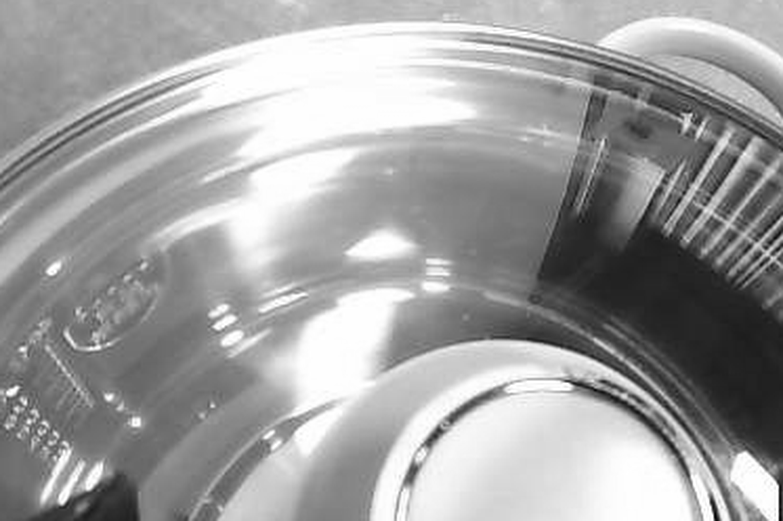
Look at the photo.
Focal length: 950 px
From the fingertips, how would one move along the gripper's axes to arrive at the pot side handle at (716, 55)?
Approximately 6.8 cm right, 4.6 cm up and 14.4 cm forward.
